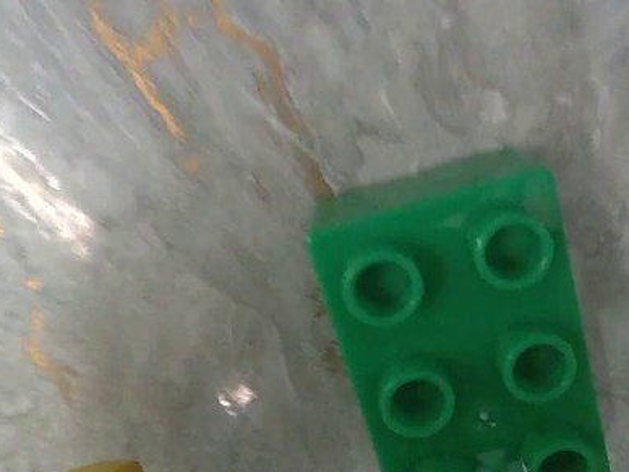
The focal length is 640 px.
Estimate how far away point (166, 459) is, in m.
0.105
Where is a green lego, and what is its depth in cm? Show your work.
Pixel: (441, 263)
Edge pixels: (365, 418), (587, 357)
Size in the image = sqrt((587 - 365)^2 + (418 - 357)^2) = 230 px
Real size ≈ 3.0 cm
Depth = focal length * real size / size in the image = 640 * 3.0 / 230 = 8.3 cm
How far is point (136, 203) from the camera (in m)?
0.093
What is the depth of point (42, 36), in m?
0.085
